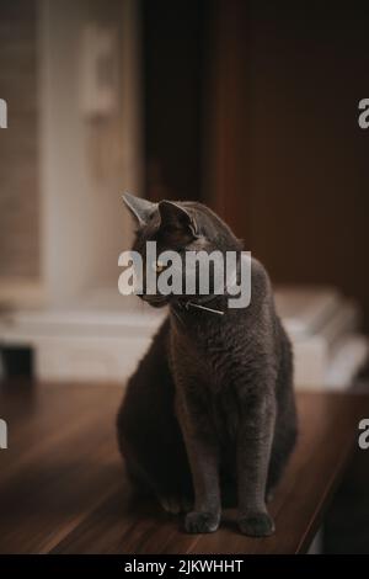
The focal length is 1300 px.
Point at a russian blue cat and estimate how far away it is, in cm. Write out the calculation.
Location: (208, 387)
Edge pixels: (191, 202), (218, 525)
Size in pixels = sqrt((218 - 191)**2 + (525 - 202)**2) = 324 px
Physical size ~ 37.0 cm
Depth = focal length * physical size / size in pixels = 1300 * 37.0 / 324 = 148.5 cm
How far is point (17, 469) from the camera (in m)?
1.707
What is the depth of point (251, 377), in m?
1.471
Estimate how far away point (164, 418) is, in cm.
157.3
